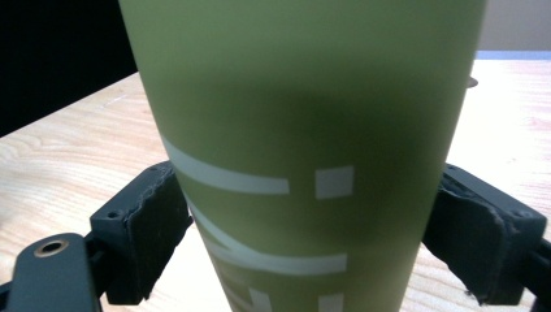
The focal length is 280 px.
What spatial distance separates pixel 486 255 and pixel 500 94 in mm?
340

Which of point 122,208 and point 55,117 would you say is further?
point 55,117

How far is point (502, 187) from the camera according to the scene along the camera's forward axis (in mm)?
208

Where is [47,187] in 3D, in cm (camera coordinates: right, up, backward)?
(-22.7, -3.2, -27.9)

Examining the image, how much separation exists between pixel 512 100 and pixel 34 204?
1.625 ft

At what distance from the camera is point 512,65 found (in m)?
0.376

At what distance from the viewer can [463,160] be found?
0.779 feet

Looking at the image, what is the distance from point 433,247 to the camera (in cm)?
8.0

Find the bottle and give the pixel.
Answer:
[306, 130]

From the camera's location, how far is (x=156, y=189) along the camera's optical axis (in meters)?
0.075

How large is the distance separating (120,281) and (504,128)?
12.98 inches

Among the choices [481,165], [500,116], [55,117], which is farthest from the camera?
[55,117]

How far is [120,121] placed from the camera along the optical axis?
384 mm

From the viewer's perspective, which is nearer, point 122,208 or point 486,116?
point 122,208

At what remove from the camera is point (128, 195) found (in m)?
0.072

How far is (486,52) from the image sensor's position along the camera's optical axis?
1290 millimetres

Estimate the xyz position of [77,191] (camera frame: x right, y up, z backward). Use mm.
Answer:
(-188, -34, -267)

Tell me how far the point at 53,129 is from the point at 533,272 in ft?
1.616
